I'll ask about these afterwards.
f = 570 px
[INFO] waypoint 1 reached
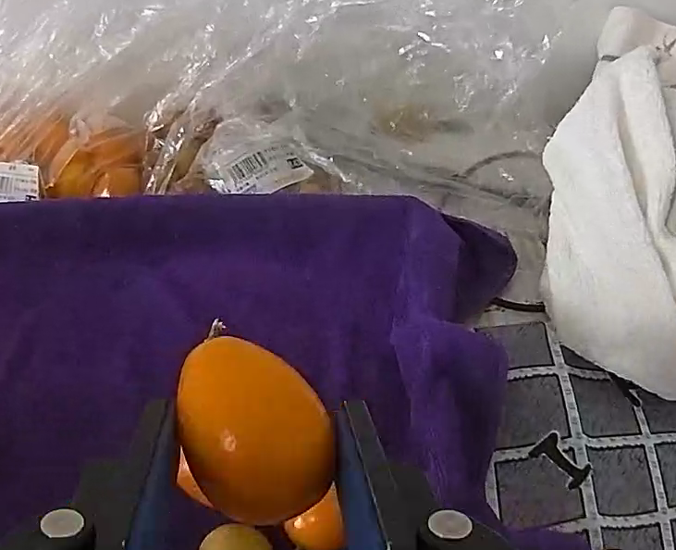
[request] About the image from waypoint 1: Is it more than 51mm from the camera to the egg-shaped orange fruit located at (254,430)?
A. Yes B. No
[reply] A
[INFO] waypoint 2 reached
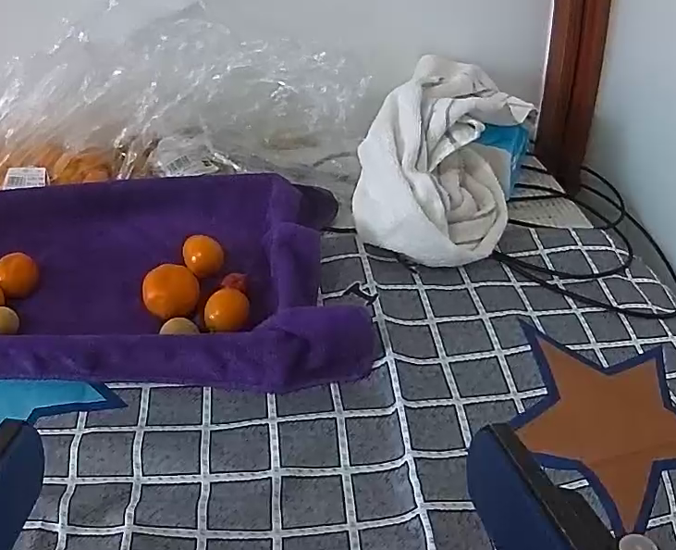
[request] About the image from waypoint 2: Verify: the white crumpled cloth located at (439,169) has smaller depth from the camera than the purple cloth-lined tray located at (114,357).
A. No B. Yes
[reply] A
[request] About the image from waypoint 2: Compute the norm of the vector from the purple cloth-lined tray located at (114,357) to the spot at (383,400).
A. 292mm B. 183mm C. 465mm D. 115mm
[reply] B
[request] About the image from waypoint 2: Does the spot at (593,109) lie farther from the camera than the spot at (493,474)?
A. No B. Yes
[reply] B
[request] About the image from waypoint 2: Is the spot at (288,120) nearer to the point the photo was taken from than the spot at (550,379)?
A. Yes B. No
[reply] B
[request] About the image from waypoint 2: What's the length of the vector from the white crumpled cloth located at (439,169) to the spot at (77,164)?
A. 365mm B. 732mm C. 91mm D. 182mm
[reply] A
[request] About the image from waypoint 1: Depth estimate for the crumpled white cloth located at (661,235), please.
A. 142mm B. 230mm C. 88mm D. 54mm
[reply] B
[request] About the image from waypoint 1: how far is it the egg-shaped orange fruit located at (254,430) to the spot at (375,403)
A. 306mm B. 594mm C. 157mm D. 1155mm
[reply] C
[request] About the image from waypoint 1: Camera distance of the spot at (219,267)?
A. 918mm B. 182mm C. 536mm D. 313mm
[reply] D
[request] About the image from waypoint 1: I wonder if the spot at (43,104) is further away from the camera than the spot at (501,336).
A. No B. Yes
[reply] B
